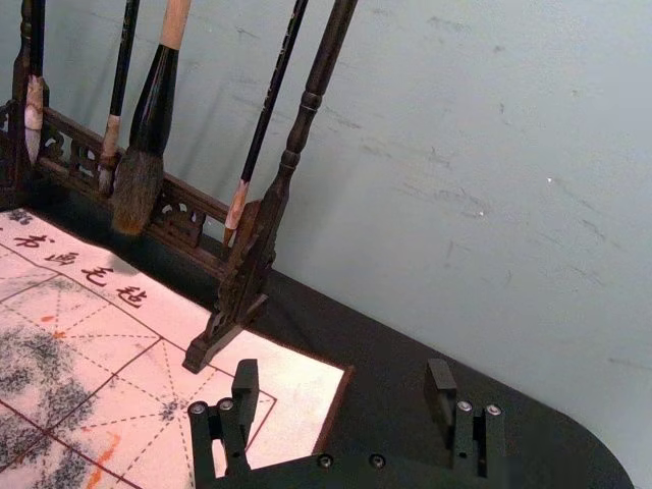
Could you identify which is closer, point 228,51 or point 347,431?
point 347,431

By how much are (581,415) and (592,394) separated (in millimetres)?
27

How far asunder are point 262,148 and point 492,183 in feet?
0.748

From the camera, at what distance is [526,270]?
1.241 ft

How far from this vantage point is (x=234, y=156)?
1.405 feet

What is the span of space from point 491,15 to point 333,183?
7.67 inches

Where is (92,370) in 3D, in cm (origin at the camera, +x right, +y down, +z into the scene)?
(-15.2, 8.3, 26.2)

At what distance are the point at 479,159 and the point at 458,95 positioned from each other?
0.059 meters

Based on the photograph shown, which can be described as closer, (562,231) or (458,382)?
(562,231)

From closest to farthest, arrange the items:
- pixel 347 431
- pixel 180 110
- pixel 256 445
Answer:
pixel 256 445, pixel 347 431, pixel 180 110

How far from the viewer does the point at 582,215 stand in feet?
1.152

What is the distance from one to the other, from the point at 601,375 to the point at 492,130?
0.265 m

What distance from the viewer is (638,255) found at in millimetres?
349

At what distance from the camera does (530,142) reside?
0.344m

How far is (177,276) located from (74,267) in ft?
0.275

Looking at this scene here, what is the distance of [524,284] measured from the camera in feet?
1.259

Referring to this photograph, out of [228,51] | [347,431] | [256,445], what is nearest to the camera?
[256,445]

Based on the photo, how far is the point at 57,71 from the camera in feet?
1.503

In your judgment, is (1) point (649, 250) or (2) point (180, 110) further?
(2) point (180, 110)

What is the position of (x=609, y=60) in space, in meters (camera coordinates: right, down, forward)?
(0.224, -0.144, 0.311)

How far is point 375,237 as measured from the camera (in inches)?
16.08

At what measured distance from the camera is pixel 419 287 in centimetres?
41.1

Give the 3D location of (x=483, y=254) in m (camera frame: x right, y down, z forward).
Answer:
(0.153, 0.009, 0.384)
